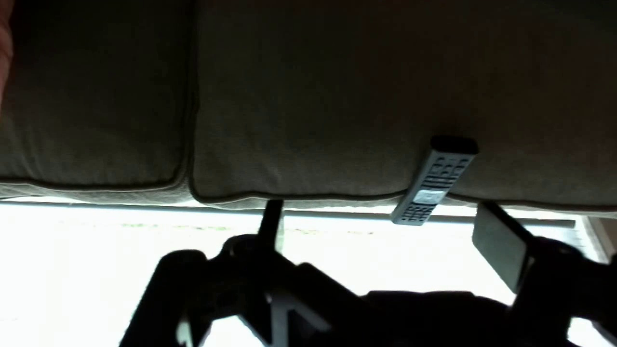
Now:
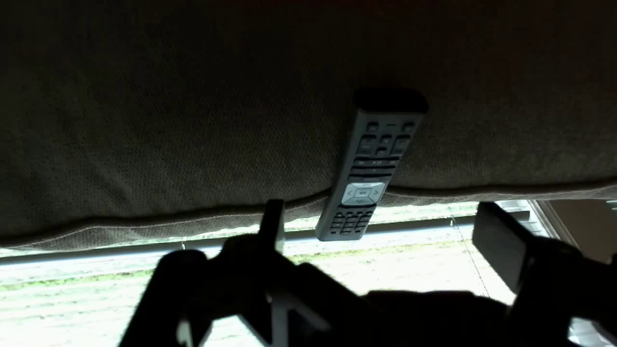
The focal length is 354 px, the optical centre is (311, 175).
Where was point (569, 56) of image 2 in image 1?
[592, 118]
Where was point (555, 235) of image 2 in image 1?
[596, 244]
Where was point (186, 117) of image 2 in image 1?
[322, 139]
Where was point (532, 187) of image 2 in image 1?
[556, 205]
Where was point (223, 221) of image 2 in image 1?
[330, 203]
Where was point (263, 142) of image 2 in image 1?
[367, 158]
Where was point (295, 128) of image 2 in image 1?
[389, 152]
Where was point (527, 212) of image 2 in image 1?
[572, 221]
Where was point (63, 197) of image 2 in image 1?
[240, 178]
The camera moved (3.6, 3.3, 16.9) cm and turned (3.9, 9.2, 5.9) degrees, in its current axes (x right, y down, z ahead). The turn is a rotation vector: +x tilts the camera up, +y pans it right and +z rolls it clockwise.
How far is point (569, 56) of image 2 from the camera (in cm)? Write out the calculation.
Match in image 1: (592, 118)
Lens distortion: small
Without the rotation = (592, 118) rotated by (-3.9, -9.2, -5.9) degrees = (502, 124)
Disparity in y = 124 − 56 = 68 px
Pixels from centre = 124 − 175 = -51 px
Depth = (focal length × move down − pixels from centre × move ahead) ÷ disparity = (354 × 3.3 − (-51) × 16.9) ÷ 68 = (1168.2 − (-861.9)) ÷ 68 = 2030.1 ÷ 68 = 29.9 cm
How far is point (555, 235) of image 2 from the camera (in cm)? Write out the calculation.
Match in image 1: (596, 244)
Lens distortion: small
Without the rotation = (596, 244) rotated by (-3.9, -9.2, -5.9) degrees = (521, 236)
Disparity in x = 521 − 555 = -34 px
Pixels from centre = 521 − 311 = 210 px
Depth = (focal length × move right − pixels from centre × move ahead) ÷ disparity = (354 × 3.6 − 210 × 16.9) ÷ (-34) = (1274.4 − 3549) ÷ (-34) = -2274.6 ÷ (-34) = 66.9 cm
